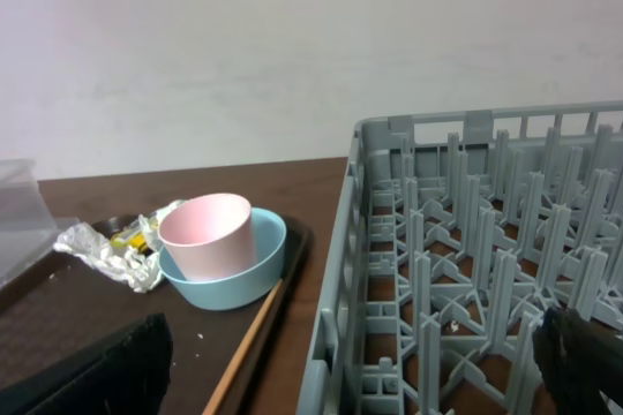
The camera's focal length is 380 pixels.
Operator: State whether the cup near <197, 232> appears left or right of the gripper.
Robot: Left
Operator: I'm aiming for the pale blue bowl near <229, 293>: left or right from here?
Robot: Left
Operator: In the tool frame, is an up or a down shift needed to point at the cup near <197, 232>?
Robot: Down
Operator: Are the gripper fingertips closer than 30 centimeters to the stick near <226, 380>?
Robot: Yep
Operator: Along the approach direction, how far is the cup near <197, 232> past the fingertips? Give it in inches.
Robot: Approximately 8.8 inches
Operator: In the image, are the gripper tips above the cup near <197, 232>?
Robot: Nope
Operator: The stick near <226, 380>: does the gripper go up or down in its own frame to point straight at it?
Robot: Down
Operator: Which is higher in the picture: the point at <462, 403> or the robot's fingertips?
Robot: The robot's fingertips
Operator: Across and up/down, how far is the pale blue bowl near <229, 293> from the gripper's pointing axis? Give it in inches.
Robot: Left: 3.9 inches, then down: 4.9 inches
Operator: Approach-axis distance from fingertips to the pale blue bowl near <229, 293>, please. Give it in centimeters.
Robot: Approximately 18.1 centimeters
